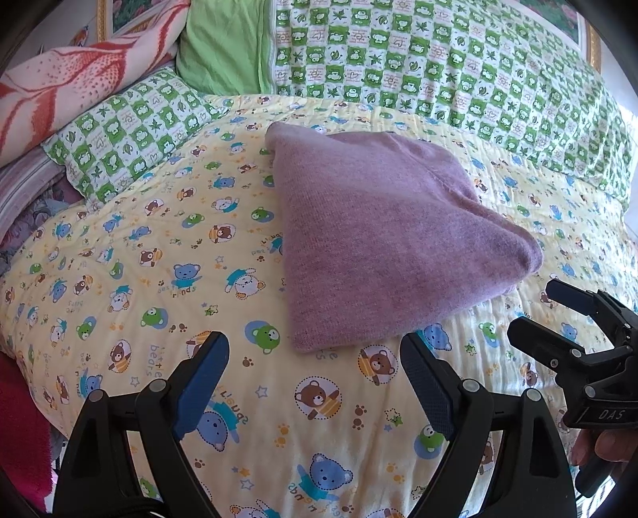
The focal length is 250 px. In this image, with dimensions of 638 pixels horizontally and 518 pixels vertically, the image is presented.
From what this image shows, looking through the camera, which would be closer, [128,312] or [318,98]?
[128,312]

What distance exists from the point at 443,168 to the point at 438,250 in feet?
0.476

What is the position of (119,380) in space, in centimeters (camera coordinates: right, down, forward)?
(-16.1, 9.3, 14.0)

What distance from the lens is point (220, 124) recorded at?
407 millimetres

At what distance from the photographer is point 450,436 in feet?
0.178

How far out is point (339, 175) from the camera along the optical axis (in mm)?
209

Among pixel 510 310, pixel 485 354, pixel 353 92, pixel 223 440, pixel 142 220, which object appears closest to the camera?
pixel 223 440

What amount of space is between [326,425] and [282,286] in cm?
12.2

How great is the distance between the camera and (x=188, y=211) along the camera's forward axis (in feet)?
0.932

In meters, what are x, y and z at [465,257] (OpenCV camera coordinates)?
(0.126, -0.009, 0.177)

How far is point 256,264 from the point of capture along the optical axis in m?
0.230

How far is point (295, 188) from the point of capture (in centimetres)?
19.8

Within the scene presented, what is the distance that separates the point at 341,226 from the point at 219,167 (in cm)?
27.3

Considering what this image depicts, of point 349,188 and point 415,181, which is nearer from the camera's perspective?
point 349,188

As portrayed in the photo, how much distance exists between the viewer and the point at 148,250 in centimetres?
23.8

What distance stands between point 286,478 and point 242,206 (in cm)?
28.2

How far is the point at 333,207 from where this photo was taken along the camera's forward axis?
18.1 centimetres

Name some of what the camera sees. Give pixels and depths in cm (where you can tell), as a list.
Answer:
- green checked pillow [124,136]: 29.2 cm
- plain green cloth [223,48]
- red-and-cream blanket [68,80]
- yellow bear-print bedspread [160,279]: 21.2 cm
- green checked monkey-print quilt [458,68]
- purple knitted garment [382,235]: 17.6 cm
